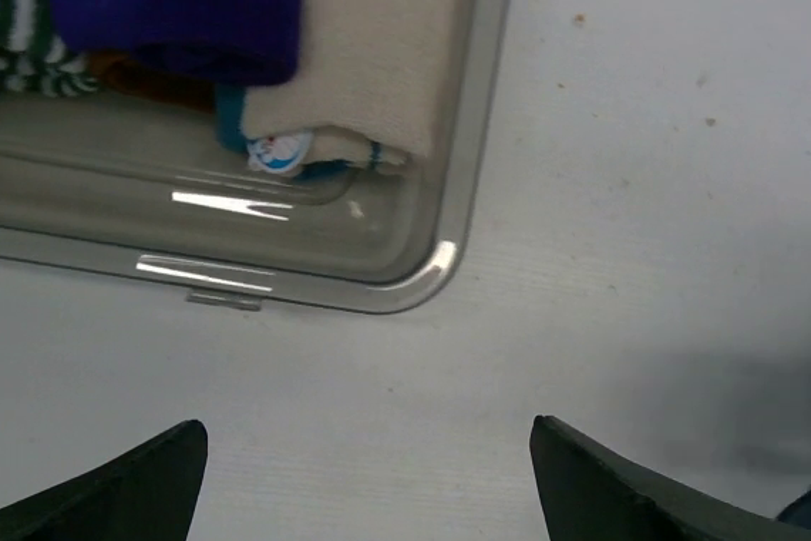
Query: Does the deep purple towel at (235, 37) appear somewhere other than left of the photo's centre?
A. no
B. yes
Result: A.
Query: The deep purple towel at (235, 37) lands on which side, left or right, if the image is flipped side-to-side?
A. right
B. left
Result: A.
